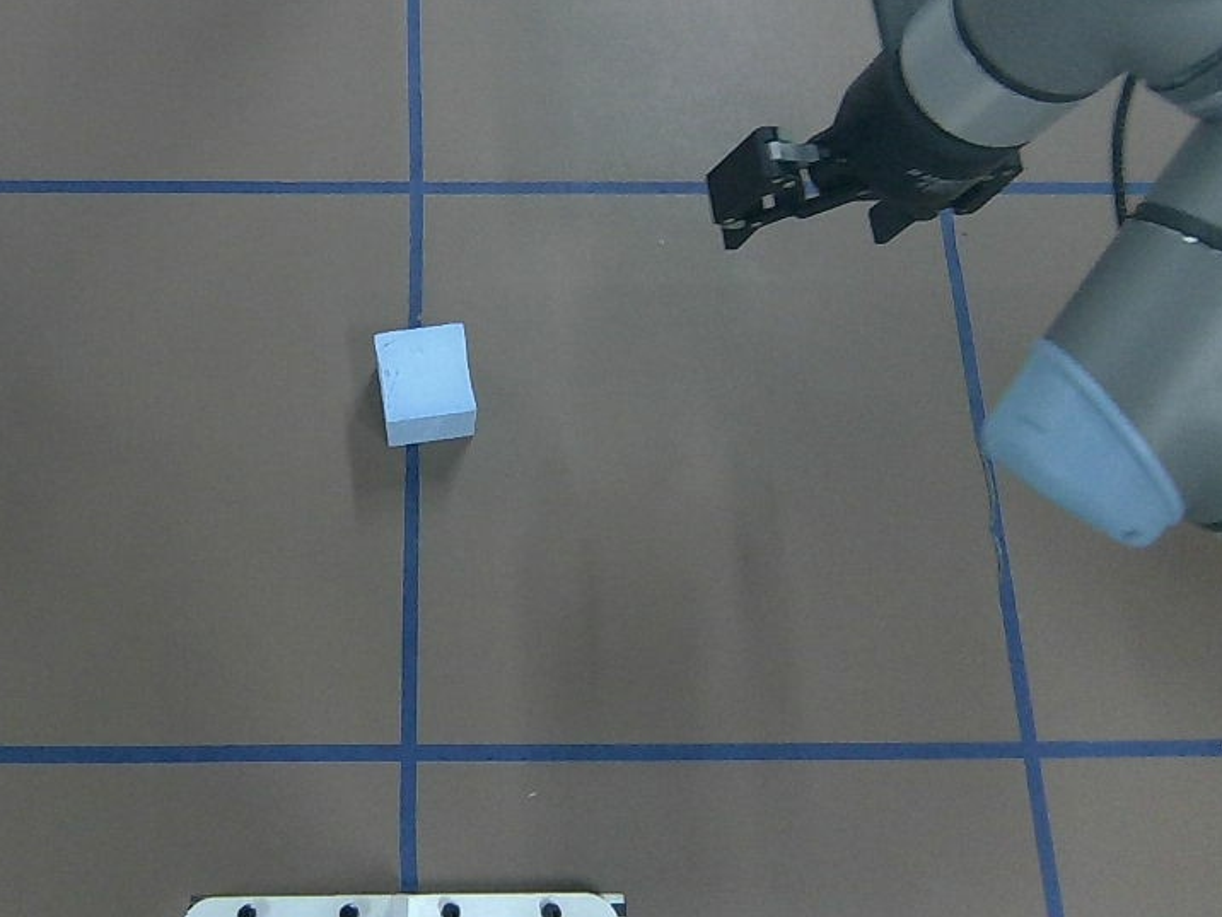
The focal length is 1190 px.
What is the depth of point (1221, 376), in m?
0.419
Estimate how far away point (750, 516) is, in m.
0.817
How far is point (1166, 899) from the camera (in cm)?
73.4
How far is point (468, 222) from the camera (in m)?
0.892
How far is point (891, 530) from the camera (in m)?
0.813
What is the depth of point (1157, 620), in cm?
79.2
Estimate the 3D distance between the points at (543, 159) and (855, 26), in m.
0.283
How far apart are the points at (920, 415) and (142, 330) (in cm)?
55.7
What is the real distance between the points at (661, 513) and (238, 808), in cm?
33.4
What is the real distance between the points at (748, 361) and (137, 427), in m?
0.434
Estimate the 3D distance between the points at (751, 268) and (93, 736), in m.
0.557
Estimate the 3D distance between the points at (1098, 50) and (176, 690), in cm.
62.5
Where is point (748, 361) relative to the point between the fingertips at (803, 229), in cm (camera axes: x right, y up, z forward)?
1.2, -8.0, 16.9
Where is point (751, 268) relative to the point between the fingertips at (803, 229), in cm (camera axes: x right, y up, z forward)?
2.1, -1.2, 19.6
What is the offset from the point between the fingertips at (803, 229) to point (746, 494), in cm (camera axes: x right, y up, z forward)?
0.2, -17.1, 13.6
